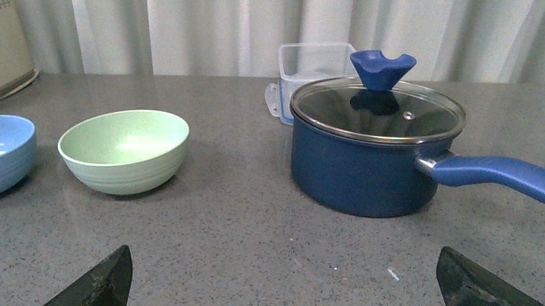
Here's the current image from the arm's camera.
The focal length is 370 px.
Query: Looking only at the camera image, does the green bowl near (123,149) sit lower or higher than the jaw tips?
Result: Higher
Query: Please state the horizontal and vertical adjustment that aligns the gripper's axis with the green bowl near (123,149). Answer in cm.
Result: 15.9 to the left, 13.2 down
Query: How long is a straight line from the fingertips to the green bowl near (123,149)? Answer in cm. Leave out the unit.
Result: 38.7
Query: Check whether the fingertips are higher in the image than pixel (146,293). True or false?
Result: True
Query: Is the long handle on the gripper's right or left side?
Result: right
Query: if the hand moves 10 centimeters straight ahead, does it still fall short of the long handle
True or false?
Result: True
